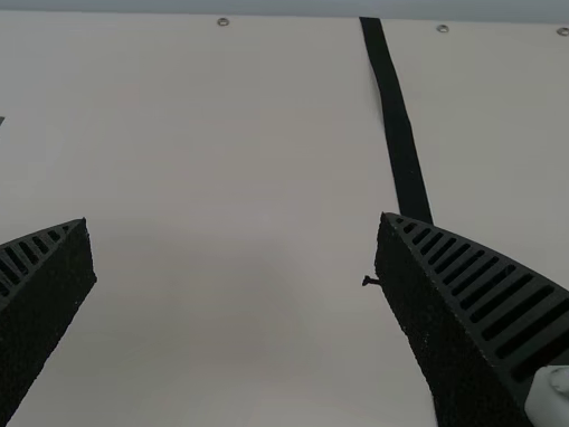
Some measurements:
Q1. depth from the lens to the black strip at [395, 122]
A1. Maybe 16.6 in.

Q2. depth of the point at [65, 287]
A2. Maybe 4.0 in.

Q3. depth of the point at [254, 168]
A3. Maybe 14.8 in.

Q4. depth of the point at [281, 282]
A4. Maybe 12.1 in.

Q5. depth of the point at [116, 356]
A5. Maybe 10.6 in.

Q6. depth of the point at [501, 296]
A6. Maybe 3.3 in.

